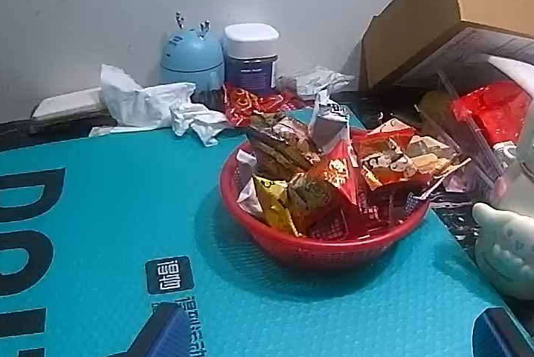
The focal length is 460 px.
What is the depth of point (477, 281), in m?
0.374
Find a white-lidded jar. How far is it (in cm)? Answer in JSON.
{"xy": [248, 43], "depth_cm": 55.0}
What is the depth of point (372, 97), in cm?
66.7
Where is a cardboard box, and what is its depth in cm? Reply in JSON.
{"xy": [497, 0], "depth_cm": 47.0}
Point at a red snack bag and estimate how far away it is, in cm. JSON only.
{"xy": [500, 103], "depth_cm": 50.5}
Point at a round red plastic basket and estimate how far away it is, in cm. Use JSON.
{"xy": [319, 256], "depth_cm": 33.9}
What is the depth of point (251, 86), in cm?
58.0
